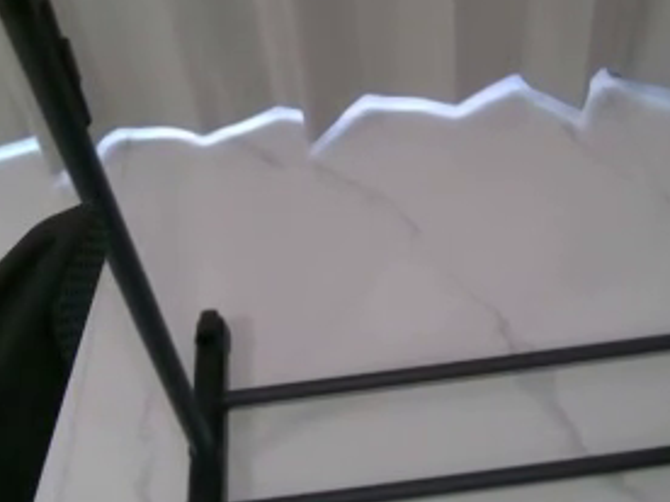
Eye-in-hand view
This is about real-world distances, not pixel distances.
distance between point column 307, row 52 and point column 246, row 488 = 0.653m.
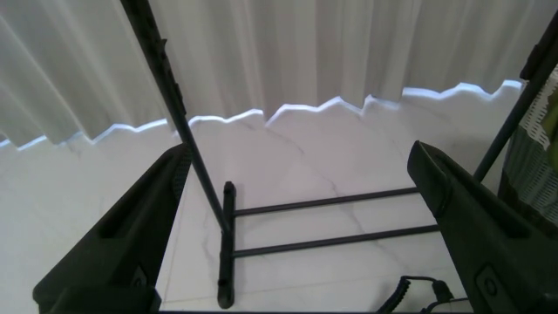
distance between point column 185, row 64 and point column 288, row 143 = 0.524m.
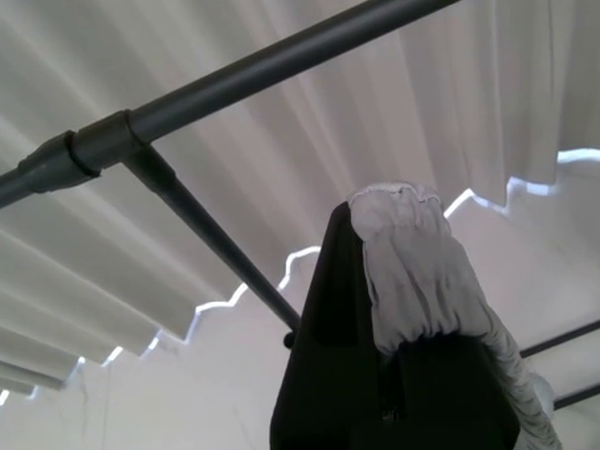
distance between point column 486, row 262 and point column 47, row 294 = 1.353m.
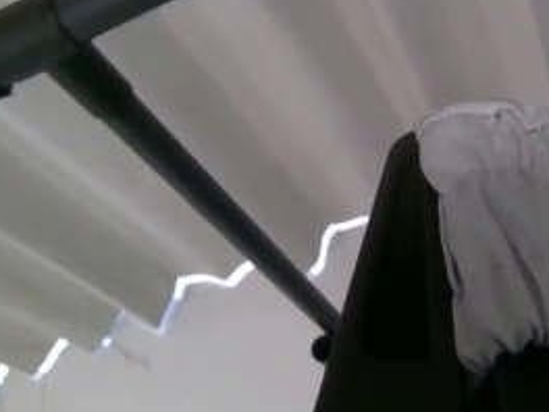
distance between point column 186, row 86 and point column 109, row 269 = 0.540m.
